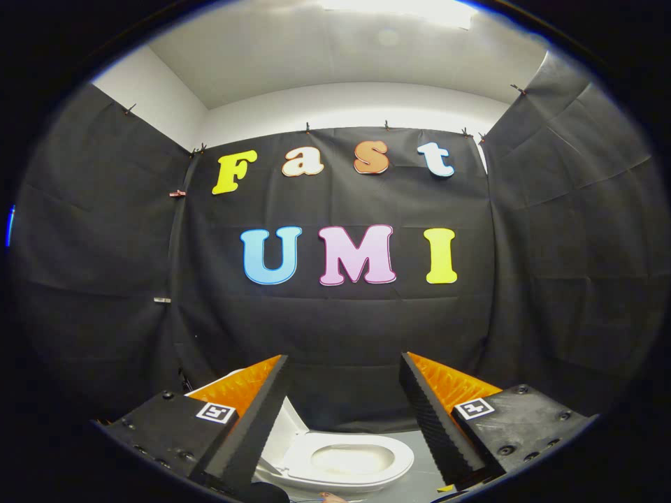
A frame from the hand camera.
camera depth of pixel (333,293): 1050 mm
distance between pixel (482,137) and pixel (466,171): 435 mm
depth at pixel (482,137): 1234 mm
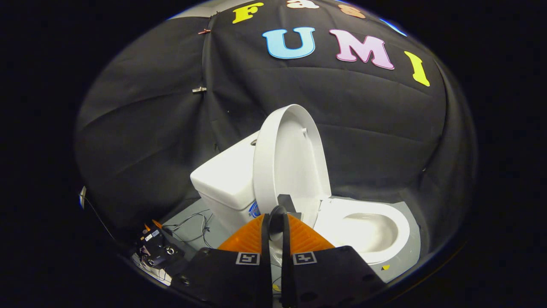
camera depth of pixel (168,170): 826 mm
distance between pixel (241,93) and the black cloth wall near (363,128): 816 mm
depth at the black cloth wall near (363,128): 682 mm
